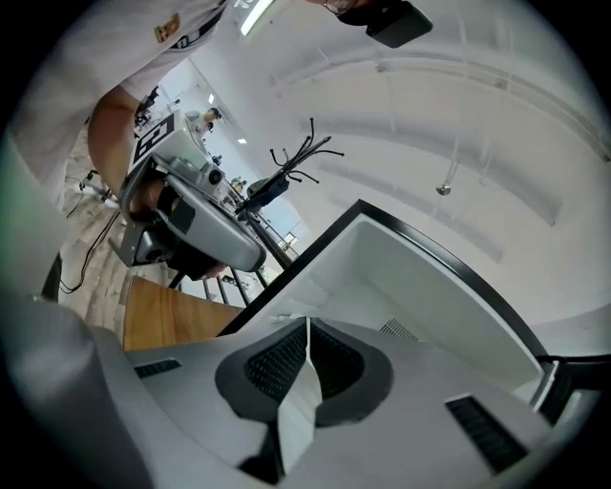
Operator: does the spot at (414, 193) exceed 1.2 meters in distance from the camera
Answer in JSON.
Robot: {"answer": true}
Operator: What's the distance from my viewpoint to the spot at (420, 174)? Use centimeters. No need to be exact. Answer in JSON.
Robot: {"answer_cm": 203}
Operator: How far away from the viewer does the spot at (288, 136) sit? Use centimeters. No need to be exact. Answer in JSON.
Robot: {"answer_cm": 379}
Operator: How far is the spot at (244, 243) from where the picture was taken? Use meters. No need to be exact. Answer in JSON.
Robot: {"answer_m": 0.10}
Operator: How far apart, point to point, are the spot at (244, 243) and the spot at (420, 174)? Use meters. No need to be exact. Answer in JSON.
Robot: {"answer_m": 3.10}
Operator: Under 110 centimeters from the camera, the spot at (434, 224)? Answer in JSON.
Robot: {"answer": false}
